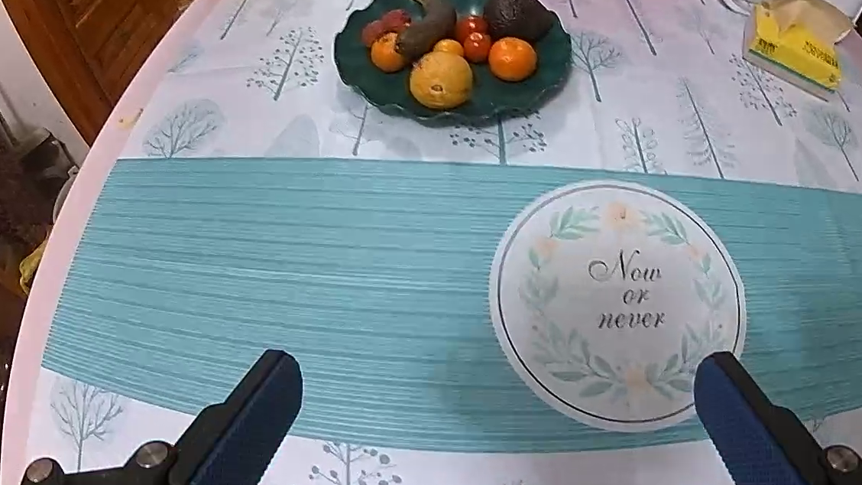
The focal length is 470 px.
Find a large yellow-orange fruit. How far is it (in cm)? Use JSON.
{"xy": [441, 79], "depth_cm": 38.7}
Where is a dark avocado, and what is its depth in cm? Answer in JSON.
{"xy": [517, 13], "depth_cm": 44.1}
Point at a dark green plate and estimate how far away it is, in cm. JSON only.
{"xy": [540, 82], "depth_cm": 43.6}
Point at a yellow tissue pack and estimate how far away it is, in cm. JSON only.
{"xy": [797, 44], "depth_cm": 47.0}
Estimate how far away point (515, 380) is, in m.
0.298
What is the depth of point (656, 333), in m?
0.320
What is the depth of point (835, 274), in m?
0.355
